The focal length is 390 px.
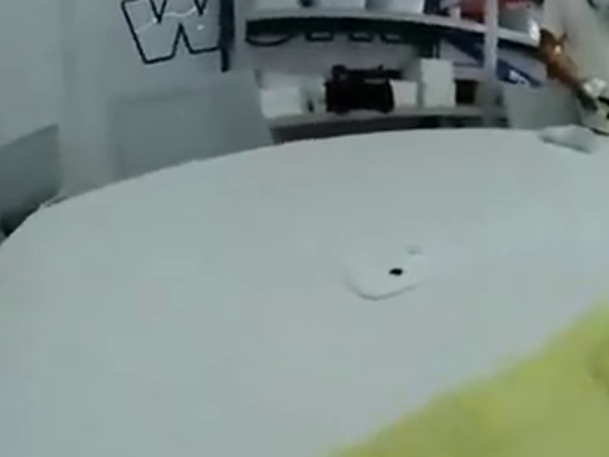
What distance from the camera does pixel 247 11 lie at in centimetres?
157.3

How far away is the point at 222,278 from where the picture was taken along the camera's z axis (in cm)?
27.8

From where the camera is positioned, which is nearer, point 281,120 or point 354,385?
point 354,385

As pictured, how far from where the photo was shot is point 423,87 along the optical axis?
2.107m

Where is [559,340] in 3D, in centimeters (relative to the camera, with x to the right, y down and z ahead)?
(13.5, 5.5, 16.6)

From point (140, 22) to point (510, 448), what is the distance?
2518 millimetres

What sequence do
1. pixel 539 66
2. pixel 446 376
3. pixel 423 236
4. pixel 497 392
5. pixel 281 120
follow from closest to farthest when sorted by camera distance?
pixel 497 392 < pixel 446 376 < pixel 423 236 < pixel 281 120 < pixel 539 66

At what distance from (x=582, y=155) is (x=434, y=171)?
1.479 ft

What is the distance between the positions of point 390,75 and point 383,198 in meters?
2.472

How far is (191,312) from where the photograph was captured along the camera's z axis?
0.241 meters

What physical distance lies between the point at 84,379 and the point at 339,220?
254 millimetres

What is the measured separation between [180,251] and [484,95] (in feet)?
7.582

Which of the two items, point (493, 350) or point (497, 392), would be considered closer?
point (497, 392)

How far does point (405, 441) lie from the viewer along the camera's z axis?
0.126 metres

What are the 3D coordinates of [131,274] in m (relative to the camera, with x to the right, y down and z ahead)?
(-0.151, 0.032, 0.308)

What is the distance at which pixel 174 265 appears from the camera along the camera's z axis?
31.1 centimetres

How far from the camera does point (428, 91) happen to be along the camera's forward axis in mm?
2113

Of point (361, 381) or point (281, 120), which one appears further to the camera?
point (281, 120)

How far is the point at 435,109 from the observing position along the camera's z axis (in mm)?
2075

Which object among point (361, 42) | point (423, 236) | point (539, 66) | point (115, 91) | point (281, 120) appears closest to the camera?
point (423, 236)

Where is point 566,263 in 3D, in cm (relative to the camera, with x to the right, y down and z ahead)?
(19.8, 1.9, 24.5)

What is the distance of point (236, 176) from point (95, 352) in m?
0.395

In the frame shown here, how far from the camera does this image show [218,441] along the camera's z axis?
5.63 inches
